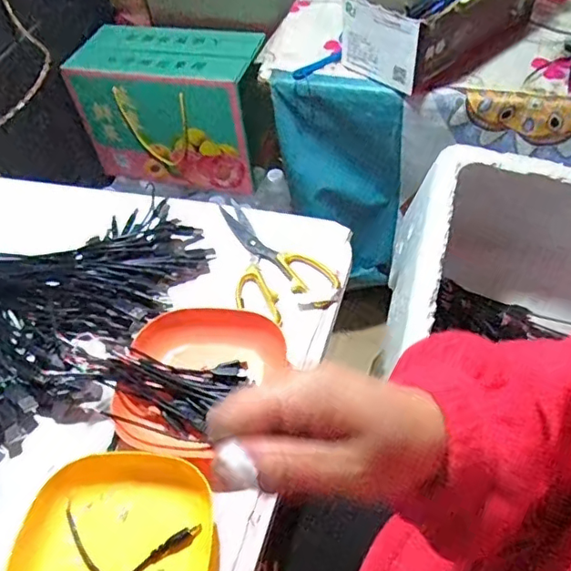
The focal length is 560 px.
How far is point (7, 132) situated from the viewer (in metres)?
1.024

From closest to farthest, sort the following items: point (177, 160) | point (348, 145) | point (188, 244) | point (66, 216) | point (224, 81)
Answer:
point (188, 244) → point (66, 216) → point (348, 145) → point (224, 81) → point (177, 160)

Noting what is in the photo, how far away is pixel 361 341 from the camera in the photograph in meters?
1.100

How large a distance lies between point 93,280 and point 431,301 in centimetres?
33.8

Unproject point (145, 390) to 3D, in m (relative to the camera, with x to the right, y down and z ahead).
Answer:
(-0.117, 0.087, 0.469)

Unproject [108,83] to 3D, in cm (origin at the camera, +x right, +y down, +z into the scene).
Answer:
(-30.1, -34.4, 95.9)

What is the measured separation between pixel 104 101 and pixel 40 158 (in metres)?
0.185

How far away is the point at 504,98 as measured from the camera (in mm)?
689

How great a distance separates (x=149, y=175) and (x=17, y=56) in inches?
11.98

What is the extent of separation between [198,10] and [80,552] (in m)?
0.917

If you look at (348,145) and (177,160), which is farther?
(177,160)

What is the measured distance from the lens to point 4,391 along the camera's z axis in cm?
49.5

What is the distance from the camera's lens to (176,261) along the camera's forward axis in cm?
57.3

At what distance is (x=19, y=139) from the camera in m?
1.040

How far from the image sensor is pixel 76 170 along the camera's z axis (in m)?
1.101

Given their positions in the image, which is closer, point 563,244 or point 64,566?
point 64,566

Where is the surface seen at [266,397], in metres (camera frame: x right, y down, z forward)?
(-0.009, 0.050, 0.251)

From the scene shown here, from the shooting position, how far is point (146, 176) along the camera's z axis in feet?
3.596

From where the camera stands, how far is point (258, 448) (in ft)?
0.805

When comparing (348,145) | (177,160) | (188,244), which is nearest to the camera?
(188,244)

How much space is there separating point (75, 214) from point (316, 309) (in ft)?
1.045

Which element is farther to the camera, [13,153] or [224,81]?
[13,153]

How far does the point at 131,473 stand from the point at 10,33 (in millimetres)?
724
